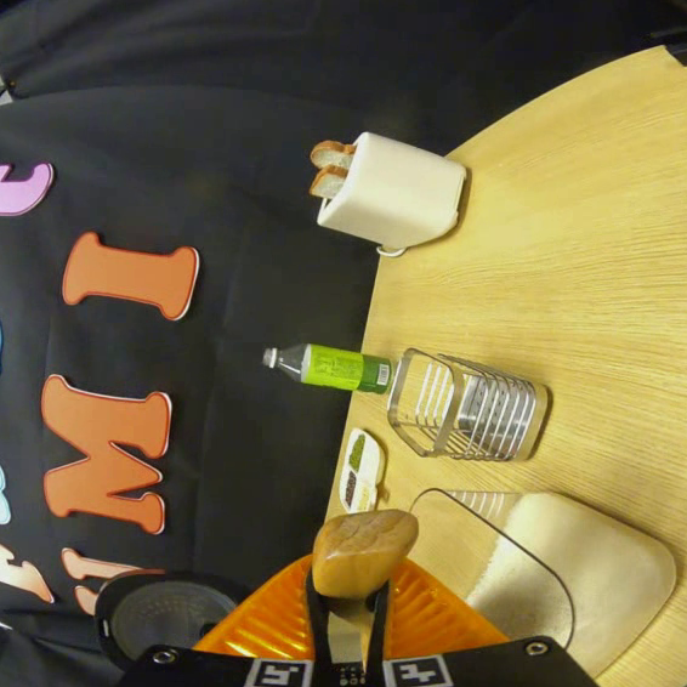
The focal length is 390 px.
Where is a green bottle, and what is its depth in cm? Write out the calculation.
Location: (325, 367)
Endpoints: (263, 355), (391, 378)
Apparent size = sqrt((391 - 263)**2 + (378 - 355)**2) = 130 px
Real size ~ 18.6 cm
Distance = focal length * real size / apparent size = 390 * 18.6 / 130 = 55.8 cm
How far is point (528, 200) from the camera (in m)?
0.334
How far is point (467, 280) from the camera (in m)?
0.447
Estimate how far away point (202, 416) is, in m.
0.759
